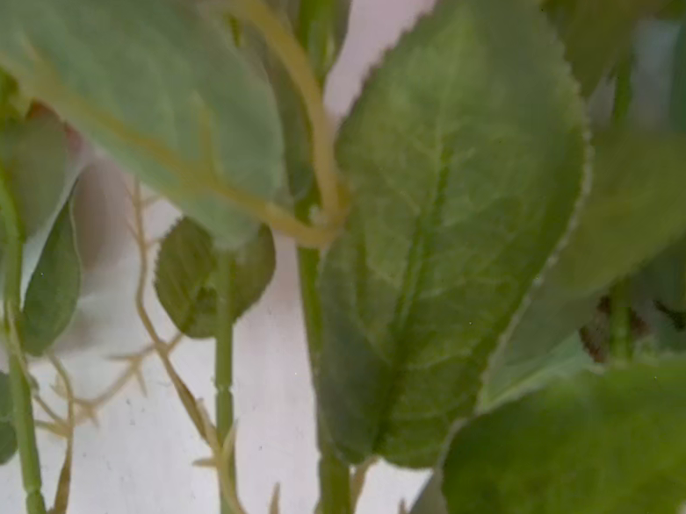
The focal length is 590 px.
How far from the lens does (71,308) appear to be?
19.1cm

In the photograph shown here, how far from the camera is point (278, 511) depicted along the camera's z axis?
184 millimetres

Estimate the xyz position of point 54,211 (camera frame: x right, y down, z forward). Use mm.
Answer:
(-94, -13, 193)

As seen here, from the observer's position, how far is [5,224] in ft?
0.609

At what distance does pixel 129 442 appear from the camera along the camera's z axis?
195 millimetres

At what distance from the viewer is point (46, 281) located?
190 millimetres

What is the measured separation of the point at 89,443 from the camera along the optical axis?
0.645ft

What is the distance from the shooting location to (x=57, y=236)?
0.634 feet

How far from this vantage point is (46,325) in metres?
0.188

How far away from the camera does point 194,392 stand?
0.194 meters
